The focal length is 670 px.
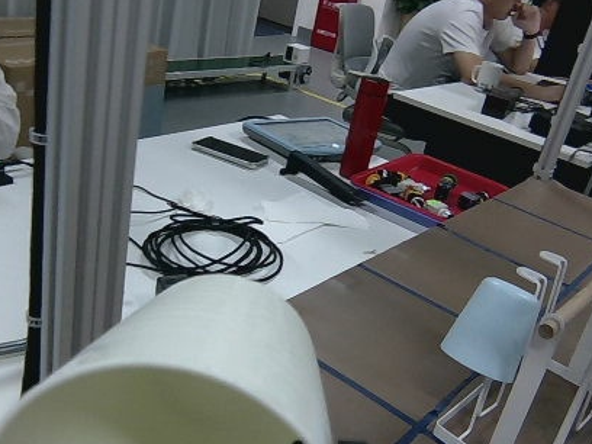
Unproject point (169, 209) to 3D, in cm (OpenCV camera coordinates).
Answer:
(-22.5, -2.2, 119.0)

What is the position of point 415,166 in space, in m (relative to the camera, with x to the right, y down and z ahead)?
(0.279, -0.130, 1.578)

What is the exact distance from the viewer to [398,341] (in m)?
0.818

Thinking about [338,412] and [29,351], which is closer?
[29,351]

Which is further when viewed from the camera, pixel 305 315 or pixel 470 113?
pixel 470 113

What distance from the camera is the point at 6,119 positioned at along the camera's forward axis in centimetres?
140.8

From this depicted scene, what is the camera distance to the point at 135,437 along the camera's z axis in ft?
0.614

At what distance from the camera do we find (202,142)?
4.928 ft

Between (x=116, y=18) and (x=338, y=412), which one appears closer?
(x=116, y=18)

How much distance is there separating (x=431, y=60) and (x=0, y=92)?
1.898 meters

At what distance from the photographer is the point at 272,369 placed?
14.6cm

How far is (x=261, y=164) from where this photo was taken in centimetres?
146.6

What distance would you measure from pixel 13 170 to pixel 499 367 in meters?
0.952

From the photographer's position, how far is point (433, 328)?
2.822 ft

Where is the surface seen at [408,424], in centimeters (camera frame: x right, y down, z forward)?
(11.5, 20.8, 68.6)

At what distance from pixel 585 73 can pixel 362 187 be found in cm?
49.6

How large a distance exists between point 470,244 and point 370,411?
49.9cm

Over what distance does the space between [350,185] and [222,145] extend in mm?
312

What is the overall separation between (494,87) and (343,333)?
185.1 centimetres

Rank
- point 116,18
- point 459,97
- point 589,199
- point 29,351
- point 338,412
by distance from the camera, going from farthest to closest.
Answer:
point 459,97 > point 589,199 > point 338,412 > point 29,351 > point 116,18

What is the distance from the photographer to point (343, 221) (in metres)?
1.287

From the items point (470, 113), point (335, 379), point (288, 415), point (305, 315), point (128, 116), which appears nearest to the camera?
point (288, 415)

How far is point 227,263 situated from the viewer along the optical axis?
104.6 cm
